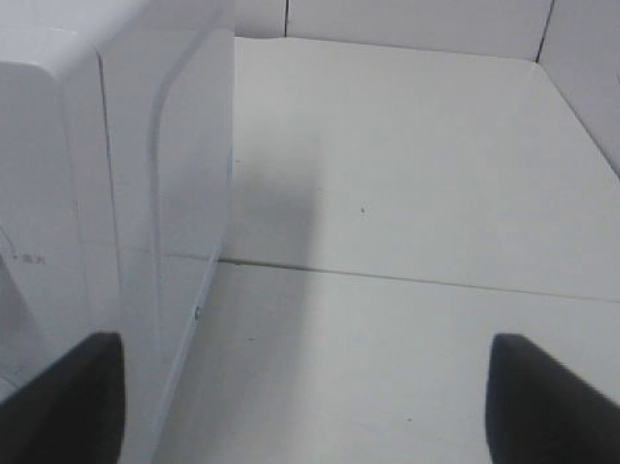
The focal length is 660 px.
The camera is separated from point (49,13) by 222 mm.
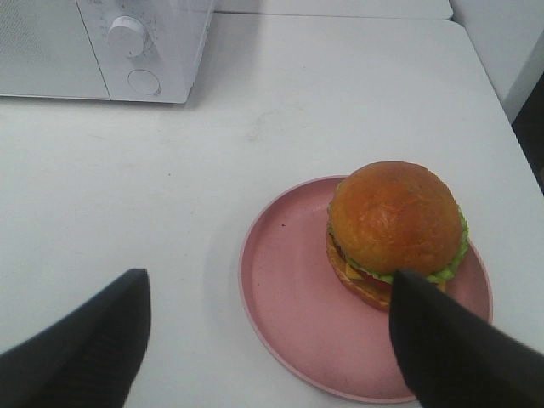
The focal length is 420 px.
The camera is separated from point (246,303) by 341 mm.
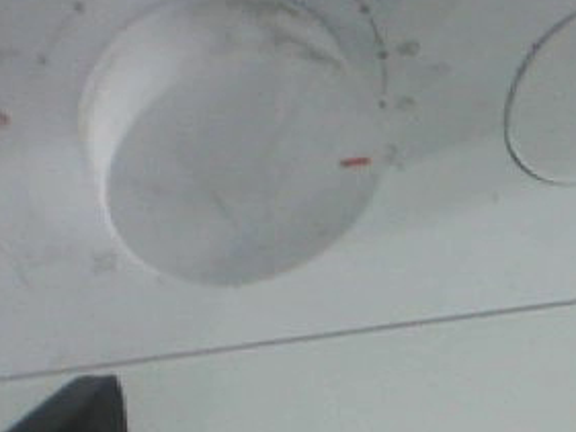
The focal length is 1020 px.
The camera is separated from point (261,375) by 175 mm.
